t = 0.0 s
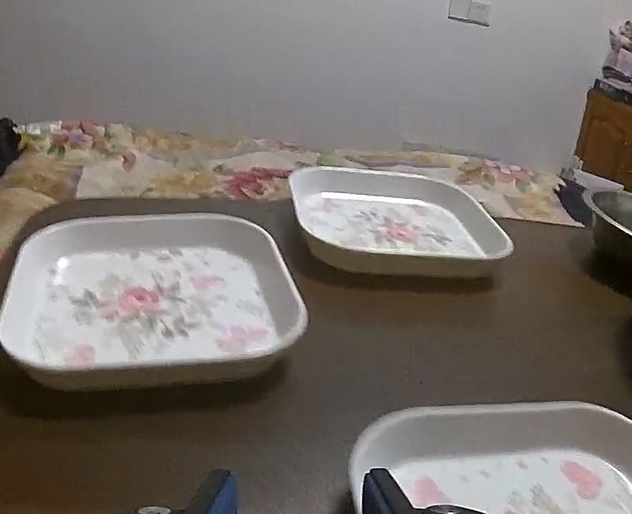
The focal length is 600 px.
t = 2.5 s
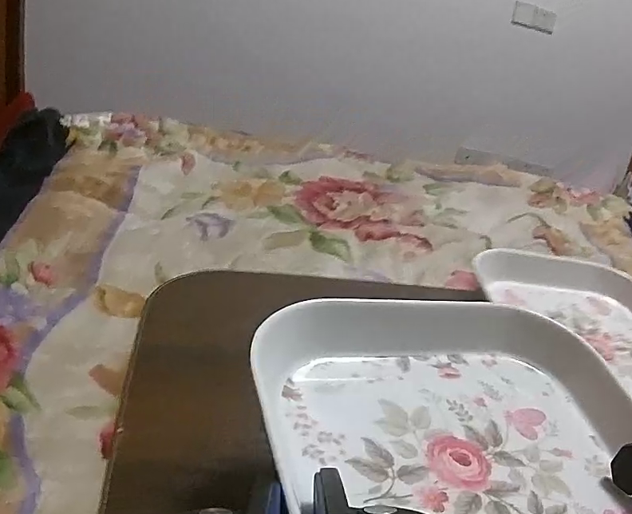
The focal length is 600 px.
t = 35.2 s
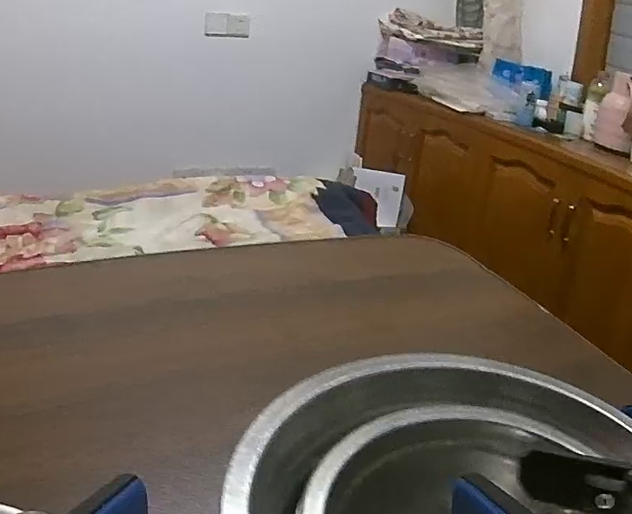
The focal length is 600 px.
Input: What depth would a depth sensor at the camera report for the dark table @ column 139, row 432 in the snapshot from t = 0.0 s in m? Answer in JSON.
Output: {"answer_m": 0.235}
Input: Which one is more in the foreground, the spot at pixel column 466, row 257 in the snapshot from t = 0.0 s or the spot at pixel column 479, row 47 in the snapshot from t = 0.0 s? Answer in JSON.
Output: {"answer": "spot at pixel column 466, row 257 in the snapshot from t = 0.0 s"}
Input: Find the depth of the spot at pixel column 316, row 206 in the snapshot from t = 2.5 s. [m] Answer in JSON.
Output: {"answer_m": 1.151}
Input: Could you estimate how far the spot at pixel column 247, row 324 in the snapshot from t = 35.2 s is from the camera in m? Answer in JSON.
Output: {"answer_m": 0.375}
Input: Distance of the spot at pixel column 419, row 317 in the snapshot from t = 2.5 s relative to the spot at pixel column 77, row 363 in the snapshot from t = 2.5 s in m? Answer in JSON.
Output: {"answer_m": 0.503}
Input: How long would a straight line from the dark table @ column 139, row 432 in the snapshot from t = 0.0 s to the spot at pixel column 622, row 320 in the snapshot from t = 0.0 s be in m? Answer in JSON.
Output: {"answer_m": 0.331}
